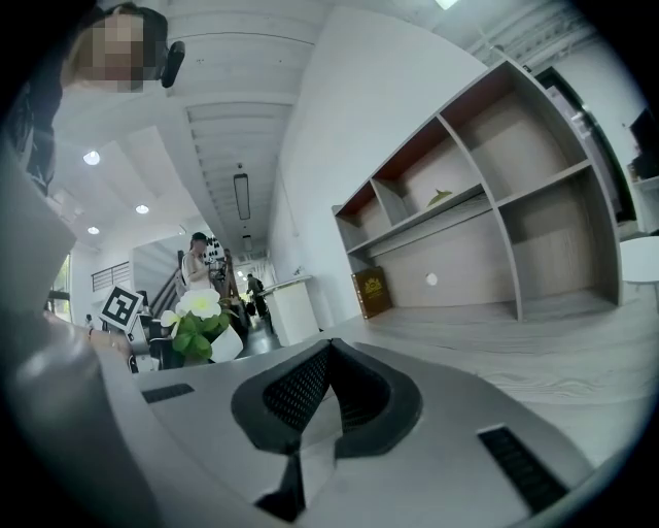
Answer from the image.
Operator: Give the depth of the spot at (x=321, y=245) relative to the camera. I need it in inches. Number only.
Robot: 52.8
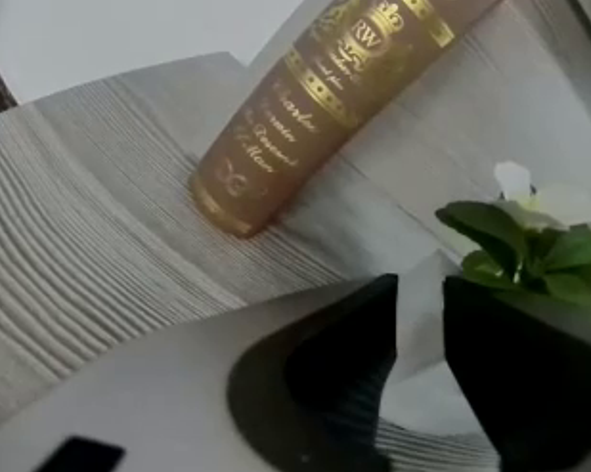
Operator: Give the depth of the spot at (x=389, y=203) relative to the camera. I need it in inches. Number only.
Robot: 11.5
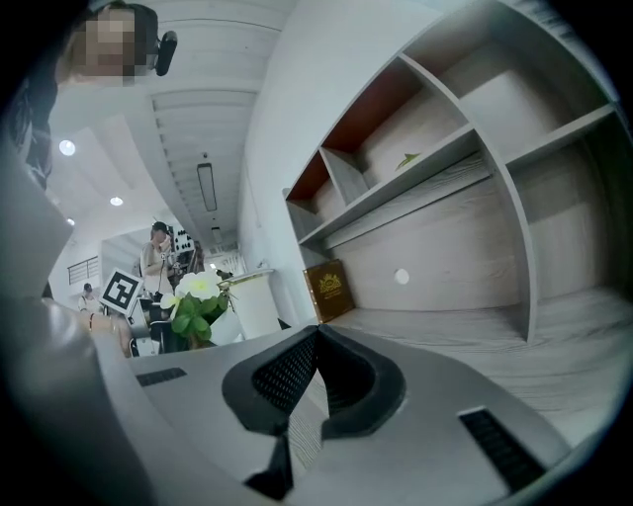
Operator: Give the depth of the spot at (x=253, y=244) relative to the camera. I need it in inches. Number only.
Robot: 87.6
